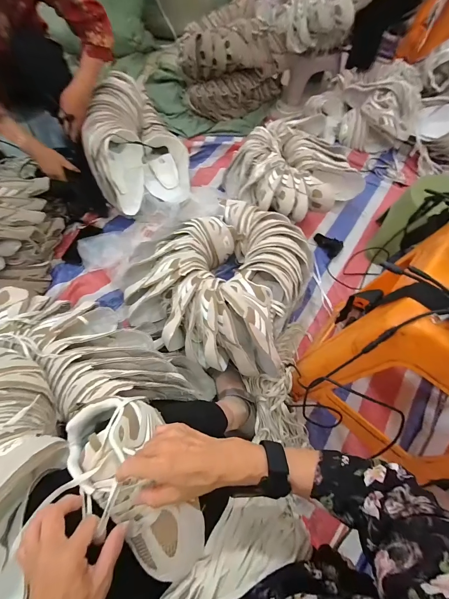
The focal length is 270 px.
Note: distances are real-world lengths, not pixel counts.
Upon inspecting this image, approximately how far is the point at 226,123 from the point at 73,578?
1.40 meters

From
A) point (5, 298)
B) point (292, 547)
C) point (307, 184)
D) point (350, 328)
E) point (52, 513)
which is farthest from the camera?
point (307, 184)

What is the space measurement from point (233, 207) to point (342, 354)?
1.840 ft

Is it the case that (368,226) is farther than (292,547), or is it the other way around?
(368,226)

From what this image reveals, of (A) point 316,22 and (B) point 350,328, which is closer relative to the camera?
(B) point 350,328

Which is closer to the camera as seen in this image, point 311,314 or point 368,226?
point 311,314

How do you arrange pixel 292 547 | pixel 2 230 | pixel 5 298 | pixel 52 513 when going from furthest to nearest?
pixel 2 230
pixel 5 298
pixel 292 547
pixel 52 513

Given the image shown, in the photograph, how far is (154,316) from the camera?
0.80m

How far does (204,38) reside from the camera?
103.4 cm

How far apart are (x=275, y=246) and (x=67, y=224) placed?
0.72 meters

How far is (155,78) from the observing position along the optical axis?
1.20 m

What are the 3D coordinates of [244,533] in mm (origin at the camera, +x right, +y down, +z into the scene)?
(25, 298, 349)

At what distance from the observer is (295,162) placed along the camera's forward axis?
1045 mm

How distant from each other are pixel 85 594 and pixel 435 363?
1.575ft

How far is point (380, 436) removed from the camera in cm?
58.4

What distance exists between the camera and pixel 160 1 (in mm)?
1418

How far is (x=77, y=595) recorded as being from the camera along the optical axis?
0.844ft

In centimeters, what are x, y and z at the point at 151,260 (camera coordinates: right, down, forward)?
(-21.2, -11.5, 80.1)

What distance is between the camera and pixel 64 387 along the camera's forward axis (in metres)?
0.50

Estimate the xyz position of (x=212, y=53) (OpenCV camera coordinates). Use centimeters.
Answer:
(-4.5, -94.6, 105.3)

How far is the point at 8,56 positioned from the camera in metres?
0.77

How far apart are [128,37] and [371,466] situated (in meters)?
1.96

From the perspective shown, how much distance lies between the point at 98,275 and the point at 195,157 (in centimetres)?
66.9
